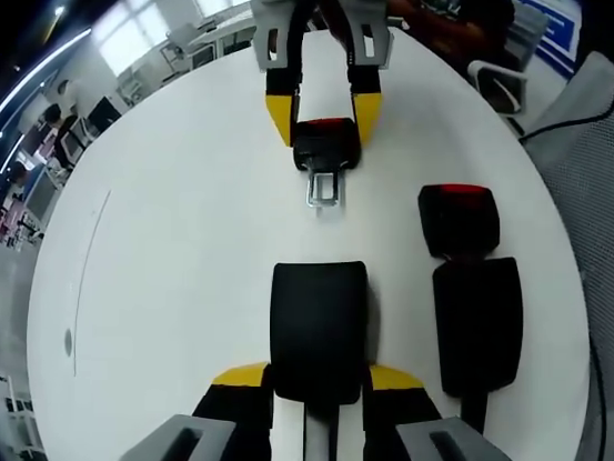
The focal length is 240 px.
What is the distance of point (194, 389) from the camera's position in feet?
0.408

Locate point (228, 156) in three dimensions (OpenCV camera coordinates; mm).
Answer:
(-79, -75, 218)

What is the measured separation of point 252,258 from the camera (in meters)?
0.161

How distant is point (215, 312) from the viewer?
148 mm

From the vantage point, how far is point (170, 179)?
0.226 meters

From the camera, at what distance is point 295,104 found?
17.1 cm

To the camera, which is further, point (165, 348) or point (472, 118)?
point (472, 118)

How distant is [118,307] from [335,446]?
22.6 cm

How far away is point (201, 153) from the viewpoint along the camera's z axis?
23.2 centimetres

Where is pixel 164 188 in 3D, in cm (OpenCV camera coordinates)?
(-15.6, -4.9, 22.2)

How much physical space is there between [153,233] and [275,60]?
0.622ft

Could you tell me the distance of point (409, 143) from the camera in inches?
7.11

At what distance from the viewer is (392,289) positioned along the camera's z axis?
132 millimetres

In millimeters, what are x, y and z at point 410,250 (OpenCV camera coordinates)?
(67, 12, 141)

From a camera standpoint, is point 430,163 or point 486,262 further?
point 430,163

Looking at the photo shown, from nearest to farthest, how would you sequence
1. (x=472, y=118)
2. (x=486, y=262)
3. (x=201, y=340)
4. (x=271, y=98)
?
1. (x=486, y=262)
2. (x=201, y=340)
3. (x=271, y=98)
4. (x=472, y=118)

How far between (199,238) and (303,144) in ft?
0.371

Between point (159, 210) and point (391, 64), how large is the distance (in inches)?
13.76

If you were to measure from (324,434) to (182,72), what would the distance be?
3.788 meters

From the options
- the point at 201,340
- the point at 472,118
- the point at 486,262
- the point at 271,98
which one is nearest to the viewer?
the point at 486,262

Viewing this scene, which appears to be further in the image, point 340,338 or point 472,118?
point 472,118

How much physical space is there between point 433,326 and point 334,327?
0.065 m

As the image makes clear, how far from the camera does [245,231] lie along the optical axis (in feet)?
0.563
